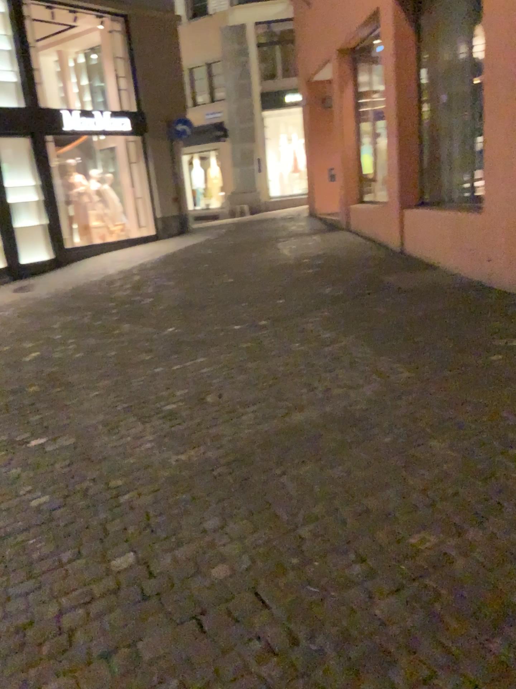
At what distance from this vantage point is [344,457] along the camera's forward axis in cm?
276

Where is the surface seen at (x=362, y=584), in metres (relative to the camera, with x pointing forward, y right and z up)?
(1.91, 0.35, -0.82)

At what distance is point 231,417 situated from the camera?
347 cm

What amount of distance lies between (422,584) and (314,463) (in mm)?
953

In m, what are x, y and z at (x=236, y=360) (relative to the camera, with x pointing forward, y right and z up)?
(4.50, -0.16, -0.19)

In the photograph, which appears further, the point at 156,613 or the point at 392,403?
the point at 392,403

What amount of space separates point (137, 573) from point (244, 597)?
471 mm

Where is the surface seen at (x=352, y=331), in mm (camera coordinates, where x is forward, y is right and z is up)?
(4715, 782, 48)

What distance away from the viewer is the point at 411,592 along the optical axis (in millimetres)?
1837

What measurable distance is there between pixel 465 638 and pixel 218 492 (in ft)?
4.21

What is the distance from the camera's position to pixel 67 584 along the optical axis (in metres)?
2.19

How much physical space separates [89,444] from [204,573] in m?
1.63

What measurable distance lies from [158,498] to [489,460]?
4.94ft

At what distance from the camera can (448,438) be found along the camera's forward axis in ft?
9.05

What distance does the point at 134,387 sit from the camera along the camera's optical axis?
435cm

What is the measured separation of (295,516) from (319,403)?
1.15 m

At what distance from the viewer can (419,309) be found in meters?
4.99

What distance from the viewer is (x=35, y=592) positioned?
2172 millimetres

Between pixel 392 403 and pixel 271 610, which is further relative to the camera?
pixel 392 403

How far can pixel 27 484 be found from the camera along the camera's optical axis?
3.10 metres
